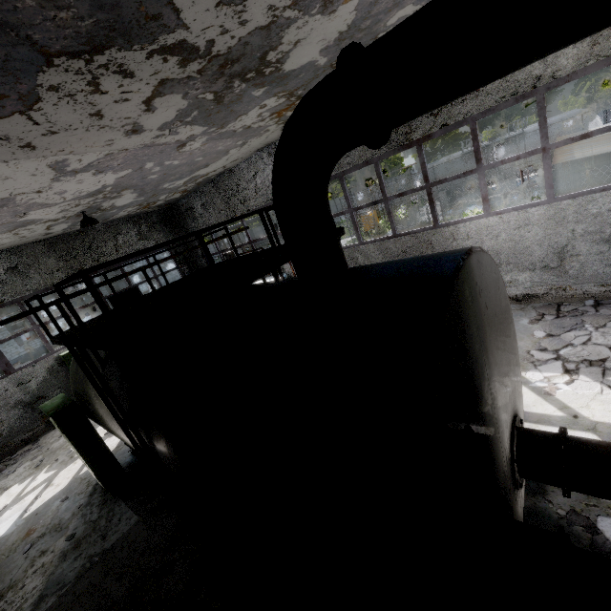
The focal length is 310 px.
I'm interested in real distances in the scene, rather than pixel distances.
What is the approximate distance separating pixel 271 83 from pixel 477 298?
228 inches

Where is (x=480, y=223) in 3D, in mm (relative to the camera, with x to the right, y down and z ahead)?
(4735, -2206, 8258)

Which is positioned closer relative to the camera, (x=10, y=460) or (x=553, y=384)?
(x=553, y=384)

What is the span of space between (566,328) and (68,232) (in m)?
17.5

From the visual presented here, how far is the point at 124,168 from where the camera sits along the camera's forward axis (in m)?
7.66

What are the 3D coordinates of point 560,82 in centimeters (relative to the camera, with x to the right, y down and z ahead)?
(527, -460, 630)

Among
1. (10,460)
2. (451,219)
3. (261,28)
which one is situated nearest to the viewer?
(261,28)

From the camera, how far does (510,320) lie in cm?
402

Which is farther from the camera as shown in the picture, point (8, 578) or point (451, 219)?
point (451, 219)

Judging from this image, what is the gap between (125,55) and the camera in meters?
3.68

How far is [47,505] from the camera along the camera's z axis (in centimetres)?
771

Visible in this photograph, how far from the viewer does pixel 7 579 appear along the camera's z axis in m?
6.00

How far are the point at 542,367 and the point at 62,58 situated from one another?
29.2ft

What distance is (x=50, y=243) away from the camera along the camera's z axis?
493 inches

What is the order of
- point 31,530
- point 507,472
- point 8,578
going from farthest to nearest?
point 31,530
point 8,578
point 507,472

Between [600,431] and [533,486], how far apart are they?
1474 mm

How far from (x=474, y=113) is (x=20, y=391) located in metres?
17.3

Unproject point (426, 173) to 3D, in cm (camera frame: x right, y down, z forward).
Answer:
(336, -368, 851)

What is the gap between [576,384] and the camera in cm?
552

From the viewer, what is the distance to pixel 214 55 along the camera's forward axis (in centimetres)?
436

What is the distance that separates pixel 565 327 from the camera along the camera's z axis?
6.92 m

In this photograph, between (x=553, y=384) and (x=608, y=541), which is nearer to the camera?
(x=608, y=541)

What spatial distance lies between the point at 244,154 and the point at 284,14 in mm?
7413
